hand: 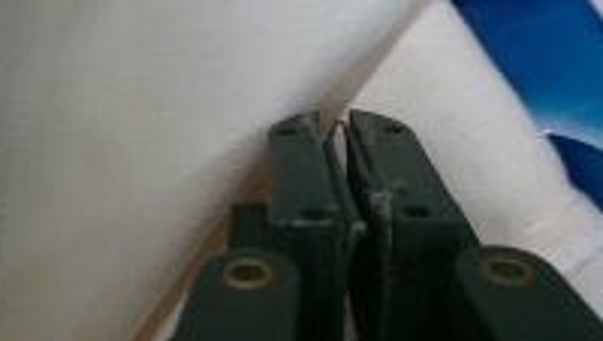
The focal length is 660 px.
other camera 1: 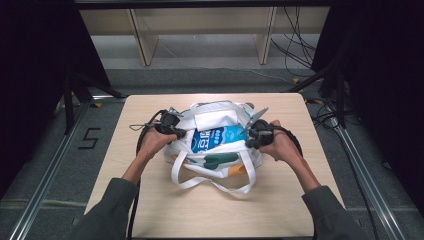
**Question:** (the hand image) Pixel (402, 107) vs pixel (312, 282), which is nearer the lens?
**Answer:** pixel (312, 282)

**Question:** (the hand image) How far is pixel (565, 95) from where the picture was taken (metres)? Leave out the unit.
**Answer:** 0.124

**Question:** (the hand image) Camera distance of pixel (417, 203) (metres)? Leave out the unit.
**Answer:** 0.081

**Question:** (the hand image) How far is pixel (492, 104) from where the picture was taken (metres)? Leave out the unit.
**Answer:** 0.105

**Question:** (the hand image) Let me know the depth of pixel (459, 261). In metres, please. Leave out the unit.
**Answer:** 0.074

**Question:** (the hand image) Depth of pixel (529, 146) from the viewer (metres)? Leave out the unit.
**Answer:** 0.103

